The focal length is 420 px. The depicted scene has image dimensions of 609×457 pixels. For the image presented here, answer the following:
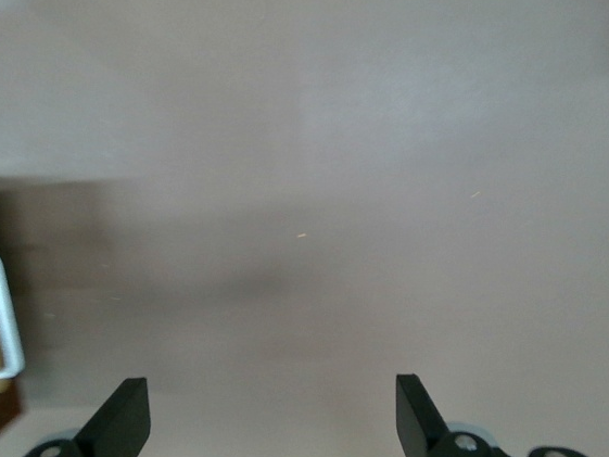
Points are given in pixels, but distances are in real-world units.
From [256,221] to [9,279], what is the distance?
0.43 m

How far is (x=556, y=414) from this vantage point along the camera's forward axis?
0.62m

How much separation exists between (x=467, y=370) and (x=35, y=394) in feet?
2.36

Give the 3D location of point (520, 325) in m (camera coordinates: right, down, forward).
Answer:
(0.312, 0.140, 0.604)

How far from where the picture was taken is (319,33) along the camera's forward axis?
0.56 m

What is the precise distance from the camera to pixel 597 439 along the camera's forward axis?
0.62 m

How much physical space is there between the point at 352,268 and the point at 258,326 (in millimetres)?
171

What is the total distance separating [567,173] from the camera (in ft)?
1.83

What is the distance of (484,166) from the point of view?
22.38 inches

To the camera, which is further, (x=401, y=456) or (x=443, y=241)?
(x=401, y=456)

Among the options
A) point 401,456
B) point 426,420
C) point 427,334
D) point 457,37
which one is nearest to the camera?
point 426,420

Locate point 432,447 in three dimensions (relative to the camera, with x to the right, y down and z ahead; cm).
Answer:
(3.7, 6.3, 11.9)

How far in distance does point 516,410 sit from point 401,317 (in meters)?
0.23

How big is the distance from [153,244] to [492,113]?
518 millimetres

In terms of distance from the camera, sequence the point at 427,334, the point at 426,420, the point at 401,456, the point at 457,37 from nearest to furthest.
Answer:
the point at 426,420 < the point at 457,37 < the point at 427,334 < the point at 401,456

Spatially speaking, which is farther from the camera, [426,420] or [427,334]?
[427,334]

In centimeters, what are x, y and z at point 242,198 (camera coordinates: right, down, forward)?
(-9.0, -4.4, 61.2)

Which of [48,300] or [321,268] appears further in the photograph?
[48,300]

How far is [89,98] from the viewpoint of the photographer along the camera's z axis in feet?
1.99

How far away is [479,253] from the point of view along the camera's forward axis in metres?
0.59

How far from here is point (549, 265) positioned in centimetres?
58.4

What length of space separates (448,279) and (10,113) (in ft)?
2.28

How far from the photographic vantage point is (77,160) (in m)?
0.63
